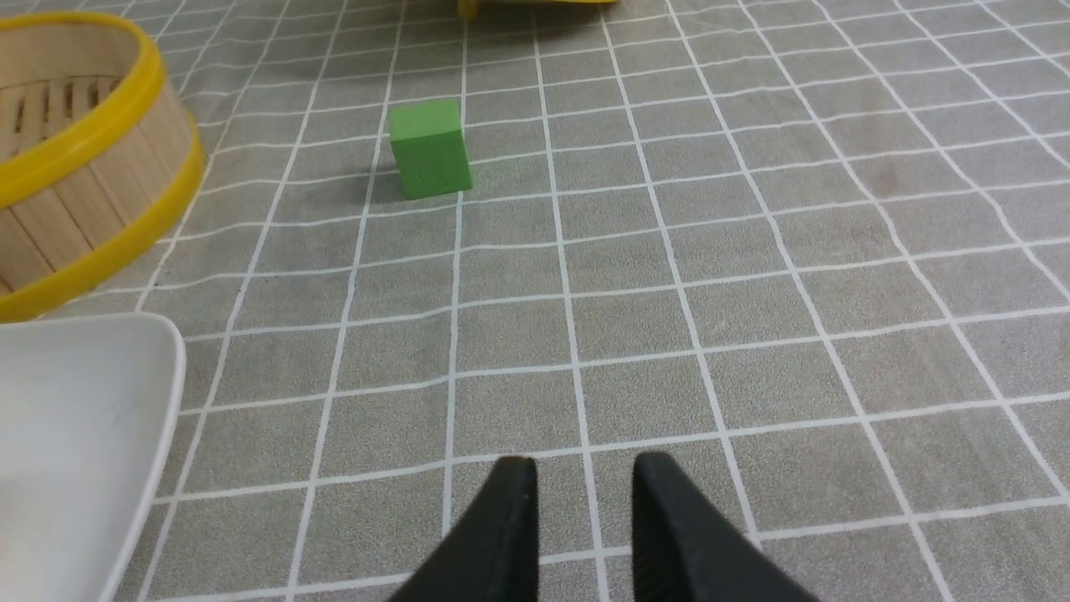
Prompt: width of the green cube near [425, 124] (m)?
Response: Just about 0.035 m.

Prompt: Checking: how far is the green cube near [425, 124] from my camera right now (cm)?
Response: I'd say 38.8 cm.

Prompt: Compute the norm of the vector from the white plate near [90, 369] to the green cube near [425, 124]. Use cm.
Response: About 18.8 cm apart.

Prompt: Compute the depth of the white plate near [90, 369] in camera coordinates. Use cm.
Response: I'd estimate 30.5 cm.

